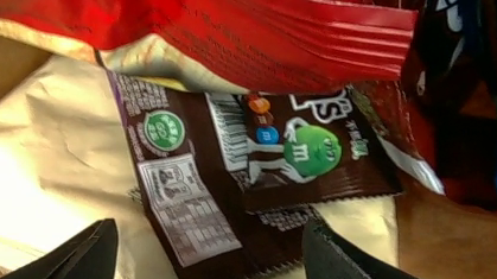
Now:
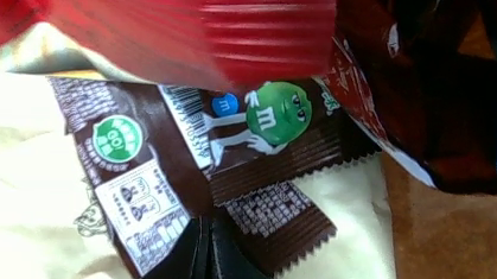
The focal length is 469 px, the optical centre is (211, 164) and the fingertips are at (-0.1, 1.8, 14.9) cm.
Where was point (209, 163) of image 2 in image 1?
[238, 169]
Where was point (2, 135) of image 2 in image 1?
[73, 120]
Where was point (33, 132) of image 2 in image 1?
[98, 121]
